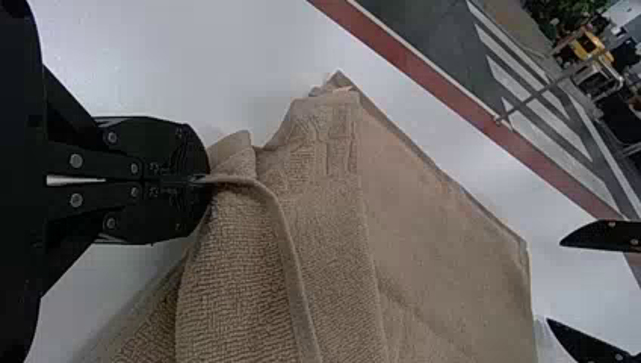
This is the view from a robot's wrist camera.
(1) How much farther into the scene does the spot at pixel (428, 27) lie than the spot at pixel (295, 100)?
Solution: 312.2 cm
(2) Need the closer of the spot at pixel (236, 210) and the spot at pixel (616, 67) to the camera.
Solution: The spot at pixel (236, 210)
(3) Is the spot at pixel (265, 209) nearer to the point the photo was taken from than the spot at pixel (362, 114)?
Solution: Yes
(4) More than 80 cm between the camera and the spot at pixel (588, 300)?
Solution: No
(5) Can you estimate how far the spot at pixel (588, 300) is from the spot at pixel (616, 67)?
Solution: 838.1 cm
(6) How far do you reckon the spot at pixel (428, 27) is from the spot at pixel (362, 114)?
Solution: 361.3 cm
